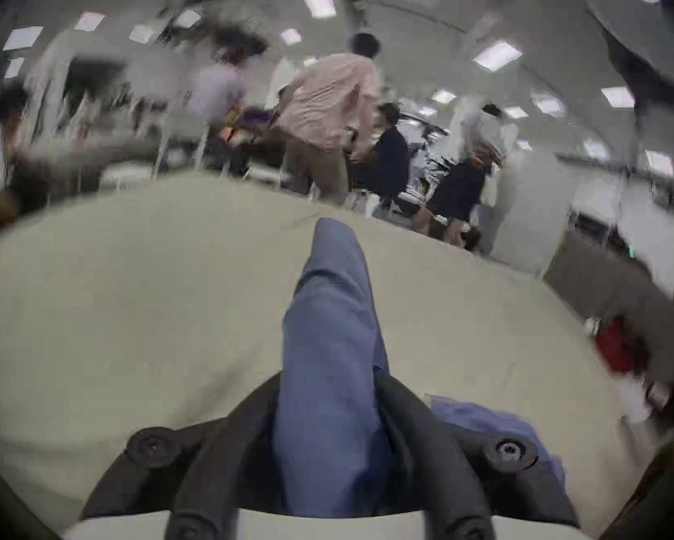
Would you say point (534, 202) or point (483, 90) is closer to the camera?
point (534, 202)

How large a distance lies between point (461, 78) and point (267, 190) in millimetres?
6985

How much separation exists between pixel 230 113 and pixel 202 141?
0.949 feet

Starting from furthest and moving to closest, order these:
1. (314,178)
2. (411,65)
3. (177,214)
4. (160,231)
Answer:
(411,65)
(314,178)
(177,214)
(160,231)

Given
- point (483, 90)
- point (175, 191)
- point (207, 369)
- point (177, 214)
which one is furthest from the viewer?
point (483, 90)

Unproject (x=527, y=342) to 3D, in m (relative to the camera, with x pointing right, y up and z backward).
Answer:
(0.454, -0.178, -0.422)

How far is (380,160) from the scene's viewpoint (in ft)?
5.71

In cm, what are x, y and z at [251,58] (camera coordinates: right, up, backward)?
(-242.8, 602.2, -451.1)

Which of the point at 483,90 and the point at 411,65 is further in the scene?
the point at 411,65

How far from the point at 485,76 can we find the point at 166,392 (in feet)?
23.24

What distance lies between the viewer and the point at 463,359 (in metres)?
0.34

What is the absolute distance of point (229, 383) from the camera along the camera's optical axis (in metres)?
0.21

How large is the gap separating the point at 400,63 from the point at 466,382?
27.881ft

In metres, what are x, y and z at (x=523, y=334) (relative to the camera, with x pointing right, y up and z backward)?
(0.461, -0.166, -0.447)

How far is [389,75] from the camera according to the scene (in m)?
5.69

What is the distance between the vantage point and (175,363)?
209mm

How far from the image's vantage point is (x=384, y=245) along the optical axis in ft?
2.36

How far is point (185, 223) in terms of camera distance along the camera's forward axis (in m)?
0.50

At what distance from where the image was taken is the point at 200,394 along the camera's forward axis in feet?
0.62

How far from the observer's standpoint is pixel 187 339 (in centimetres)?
24.3

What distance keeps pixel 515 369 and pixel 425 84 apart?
27.060 ft

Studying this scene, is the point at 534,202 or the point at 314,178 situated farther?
the point at 534,202

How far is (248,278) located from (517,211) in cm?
341.6
